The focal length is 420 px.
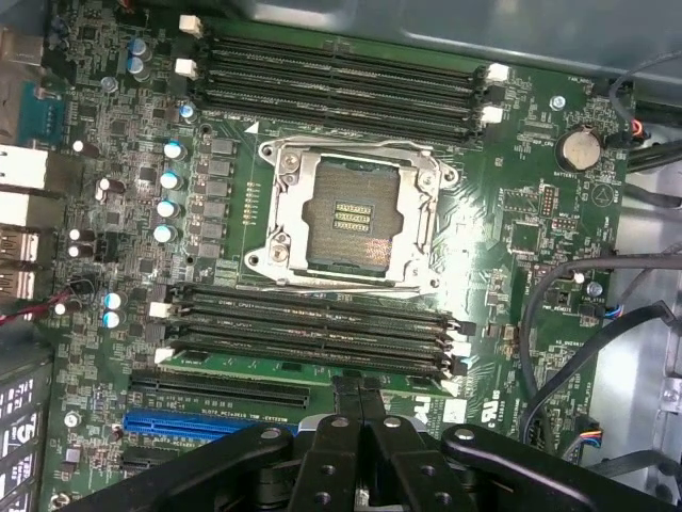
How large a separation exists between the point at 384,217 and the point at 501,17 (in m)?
0.10

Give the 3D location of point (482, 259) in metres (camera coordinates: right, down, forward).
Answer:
(0.075, -0.001, 0.221)

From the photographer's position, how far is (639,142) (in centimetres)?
21.5

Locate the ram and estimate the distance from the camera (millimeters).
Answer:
(309, 364), 215 millimeters

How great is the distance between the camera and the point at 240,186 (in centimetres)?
21.3

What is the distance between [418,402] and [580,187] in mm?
144

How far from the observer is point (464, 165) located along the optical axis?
21.8 centimetres

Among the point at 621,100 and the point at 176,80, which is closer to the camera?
the point at 176,80

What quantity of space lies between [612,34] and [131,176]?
234 mm

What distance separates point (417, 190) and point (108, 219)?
15.7 cm

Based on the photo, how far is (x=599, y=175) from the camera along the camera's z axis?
0.732ft

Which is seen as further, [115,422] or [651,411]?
[651,411]

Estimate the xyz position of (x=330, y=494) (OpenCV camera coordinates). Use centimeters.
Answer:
(-0.2, 4.2, 7.5)

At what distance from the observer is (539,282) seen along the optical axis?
214 mm

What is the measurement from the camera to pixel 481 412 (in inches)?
8.85

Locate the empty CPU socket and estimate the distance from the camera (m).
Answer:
(352, 220), 0.214 m

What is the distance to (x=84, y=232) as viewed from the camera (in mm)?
203

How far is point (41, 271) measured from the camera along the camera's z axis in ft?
0.66

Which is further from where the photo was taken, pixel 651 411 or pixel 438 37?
pixel 651 411
